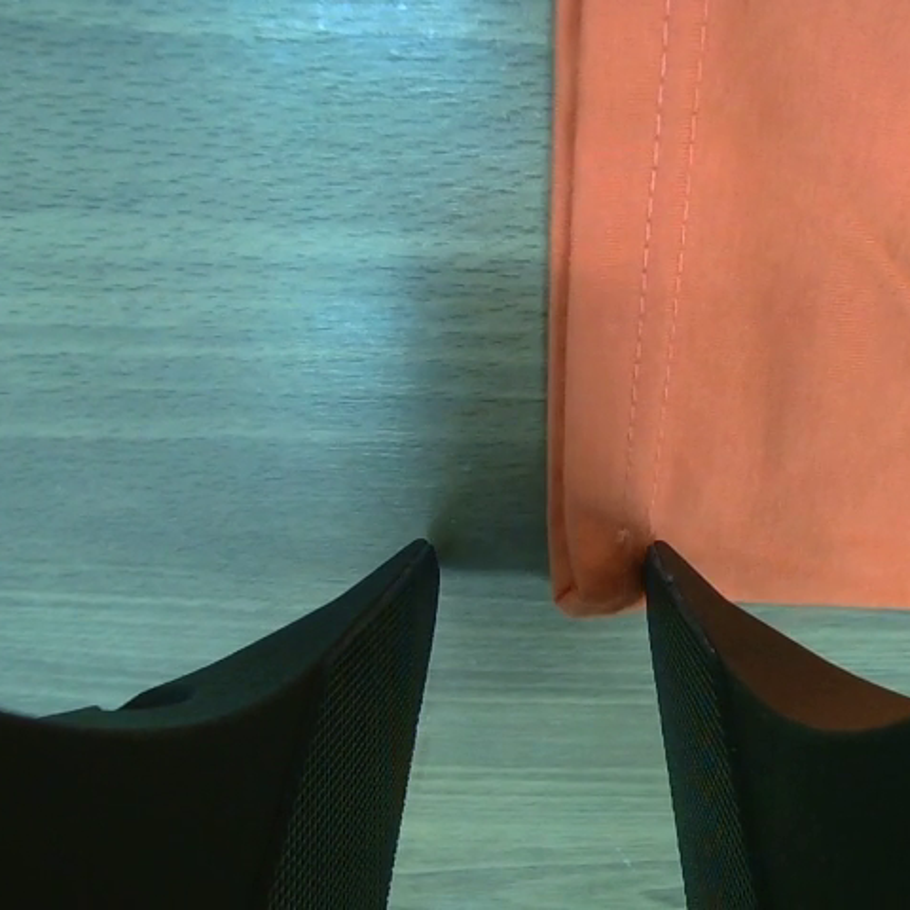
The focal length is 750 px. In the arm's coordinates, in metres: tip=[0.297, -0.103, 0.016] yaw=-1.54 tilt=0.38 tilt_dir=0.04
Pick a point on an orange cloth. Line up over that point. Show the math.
Orange cloth: pixel (859, 236)
Going straight down, the gripper lands at: (537, 546)
Offset right in the picture: about 0.054 m
Offset up in the picture: about 0.062 m
Picture right, in the arm's axes = (cos(yaw), sin(yaw)) = (cos(-1.54), sin(-1.54)) = (0.031, -1.000)
Picture up, in the arm's axes = (-sin(yaw), cos(yaw)) = (1.000, 0.031)
Move = offset right * picture right + offset up * picture up = 0.054 * (0.031, -1.000) + 0.062 * (1.000, 0.031) = (0.064, -0.052) m
New position = tip + move = (0.297, -0.103) + (0.064, -0.052) = (0.361, -0.155) m
Length of the move = sqrt(0.064^2 + (-0.052)^2) = 0.082 m
Lined up before moving (within 0.02 m)? 0.082 >= 0.02, so no
